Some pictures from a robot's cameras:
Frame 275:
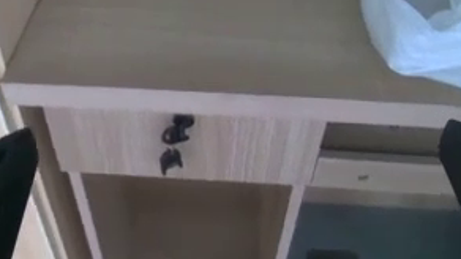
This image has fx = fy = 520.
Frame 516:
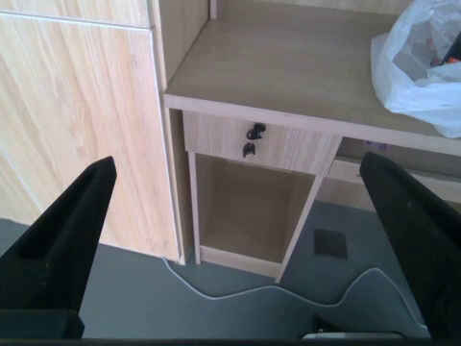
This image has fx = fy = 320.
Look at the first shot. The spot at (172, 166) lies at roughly 53.8 cm from the camera.
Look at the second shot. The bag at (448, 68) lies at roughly 52.1 cm from the camera.
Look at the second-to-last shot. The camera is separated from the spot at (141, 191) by 105.9 cm.
